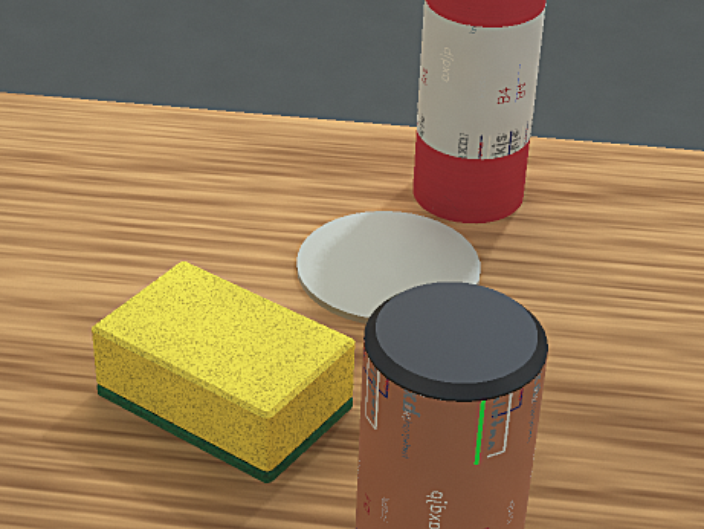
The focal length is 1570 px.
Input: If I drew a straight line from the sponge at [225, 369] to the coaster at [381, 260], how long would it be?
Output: 6.0 in
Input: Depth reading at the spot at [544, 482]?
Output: 26.5 in
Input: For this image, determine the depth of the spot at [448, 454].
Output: 21.7 in
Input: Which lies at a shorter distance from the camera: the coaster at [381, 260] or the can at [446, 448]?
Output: The can
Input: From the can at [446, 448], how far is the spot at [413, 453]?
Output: 0.5 in
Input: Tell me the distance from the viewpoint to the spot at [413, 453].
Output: 21.9 in
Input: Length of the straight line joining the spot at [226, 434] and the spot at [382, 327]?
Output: 5.2 in
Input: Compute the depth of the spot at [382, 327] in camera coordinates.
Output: 22.1 in
